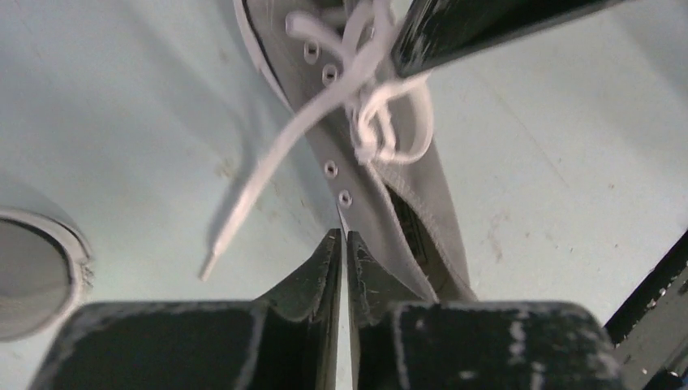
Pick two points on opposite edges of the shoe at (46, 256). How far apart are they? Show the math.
Physical size ≈ 5.7 cm
Opposite edges: (46, 218), (46, 327)
Size in the image = 327 − 218 = 109 px
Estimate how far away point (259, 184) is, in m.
0.221
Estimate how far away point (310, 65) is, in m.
0.183
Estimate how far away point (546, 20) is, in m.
0.125
